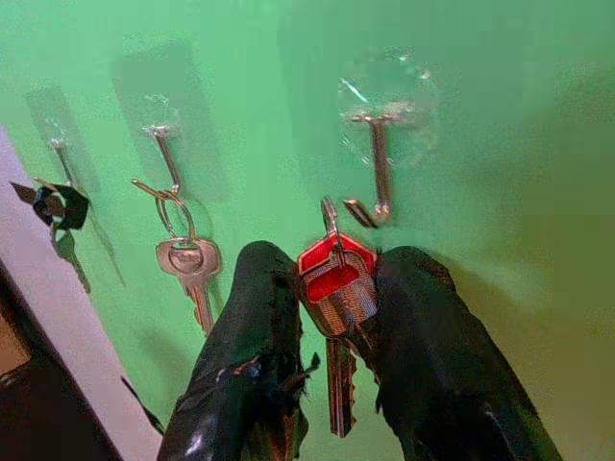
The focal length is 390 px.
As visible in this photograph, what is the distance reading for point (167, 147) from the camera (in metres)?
0.169

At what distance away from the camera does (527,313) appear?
102 millimetres

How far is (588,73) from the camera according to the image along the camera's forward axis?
0.075 m

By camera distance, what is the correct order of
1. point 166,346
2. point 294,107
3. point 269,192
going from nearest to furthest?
point 294,107 → point 269,192 → point 166,346

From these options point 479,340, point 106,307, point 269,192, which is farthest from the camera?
point 106,307

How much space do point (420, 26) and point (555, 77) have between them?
31 millimetres

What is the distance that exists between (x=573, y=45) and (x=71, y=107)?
0.726 feet

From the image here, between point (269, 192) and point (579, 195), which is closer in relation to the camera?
point (579, 195)

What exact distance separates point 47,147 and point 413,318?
0.261 meters

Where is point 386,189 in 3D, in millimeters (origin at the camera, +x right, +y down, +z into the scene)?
(22, -10, 110)

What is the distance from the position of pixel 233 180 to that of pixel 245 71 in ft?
0.138

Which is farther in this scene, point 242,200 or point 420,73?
point 242,200

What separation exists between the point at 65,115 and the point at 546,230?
23.4 centimetres

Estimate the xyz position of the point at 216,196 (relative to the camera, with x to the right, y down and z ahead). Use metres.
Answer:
(-0.038, -0.012, 0.163)

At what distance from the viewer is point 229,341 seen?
69 mm

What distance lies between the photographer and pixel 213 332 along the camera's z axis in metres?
0.074

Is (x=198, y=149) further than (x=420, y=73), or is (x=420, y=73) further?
(x=198, y=149)

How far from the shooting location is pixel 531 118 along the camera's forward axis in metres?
0.084

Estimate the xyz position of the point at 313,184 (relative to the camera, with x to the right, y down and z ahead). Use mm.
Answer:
(2, -13, 127)

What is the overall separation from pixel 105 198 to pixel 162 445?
0.201 meters

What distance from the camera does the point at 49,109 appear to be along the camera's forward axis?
0.223m

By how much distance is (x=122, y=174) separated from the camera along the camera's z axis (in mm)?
203

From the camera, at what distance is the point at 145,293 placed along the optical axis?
0.256 m
